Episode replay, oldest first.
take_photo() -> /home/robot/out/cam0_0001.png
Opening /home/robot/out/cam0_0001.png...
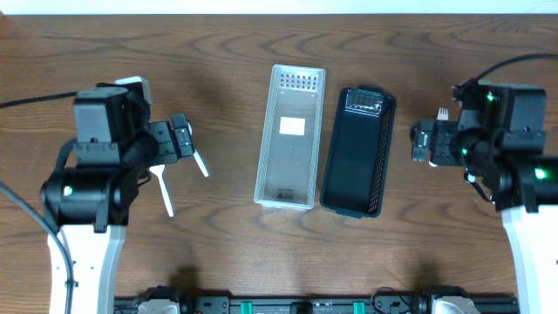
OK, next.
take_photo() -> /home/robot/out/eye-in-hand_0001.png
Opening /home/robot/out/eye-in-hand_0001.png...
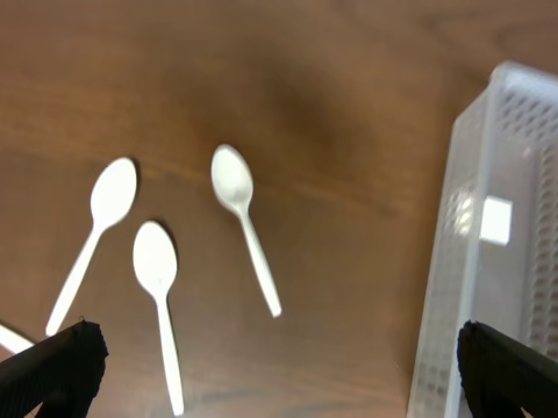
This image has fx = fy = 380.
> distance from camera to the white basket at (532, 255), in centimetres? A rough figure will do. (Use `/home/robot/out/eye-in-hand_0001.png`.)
Roughly 40 cm from the viewpoint.
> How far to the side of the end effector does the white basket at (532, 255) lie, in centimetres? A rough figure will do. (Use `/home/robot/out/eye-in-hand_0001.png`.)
I'd say 27 cm right.
